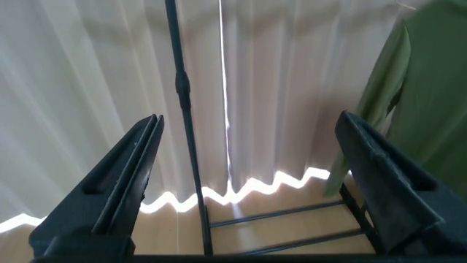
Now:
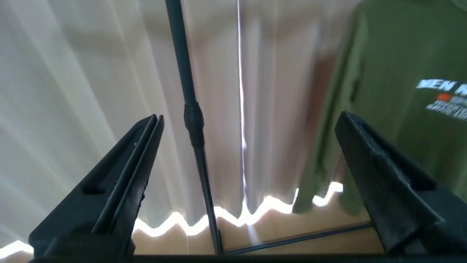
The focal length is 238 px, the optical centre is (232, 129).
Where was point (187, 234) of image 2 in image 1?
[178, 211]
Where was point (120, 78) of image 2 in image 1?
[125, 63]
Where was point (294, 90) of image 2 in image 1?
[268, 78]
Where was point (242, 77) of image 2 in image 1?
[224, 64]
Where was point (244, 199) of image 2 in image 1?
[229, 178]
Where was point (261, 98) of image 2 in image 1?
[241, 84]
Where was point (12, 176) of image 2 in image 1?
[26, 148]
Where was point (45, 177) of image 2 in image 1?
[55, 151]
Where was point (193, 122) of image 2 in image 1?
[182, 87]
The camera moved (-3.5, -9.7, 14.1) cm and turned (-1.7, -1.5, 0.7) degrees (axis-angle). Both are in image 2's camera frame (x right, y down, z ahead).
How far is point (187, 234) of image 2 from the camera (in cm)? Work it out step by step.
In image 1: (178, 211)
Lens distortion: small
Without the rotation = (178, 211) rotated by (1.7, 1.5, -0.7) degrees = (186, 203)
Shift in y = 203 − 234 = -31 px
Pixels from centre = 203 − 129 = 74 px
Depth = (focal length × move down − pixels from centre × move ahead) ÷ shift = (238 × (-9.7) − 74 × 14.1) ÷ (-31) = (-2308.6 − 1043.4) ÷ (-31) = -3352 ÷ (-31) = 108.1 cm
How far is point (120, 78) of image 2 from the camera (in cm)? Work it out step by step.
In image 1: (125, 63)
Lens distortion: small
Without the rotation = (125, 63) rotated by (1.7, 1.5, -0.7) degrees = (131, 57)
Shift in y = 57 − 78 = -21 px
Pixels from centre = 57 − 129 = -72 px
Depth = (focal length × move down − pixels from centre × move ahead) ÷ shift = (238 × (-9.7) − (-72) × 14.1) ÷ (-21) = (-2308.6 − (-1015.2)) ÷ (-21) = -1293.4 ÷ (-21) = 61.6 cm
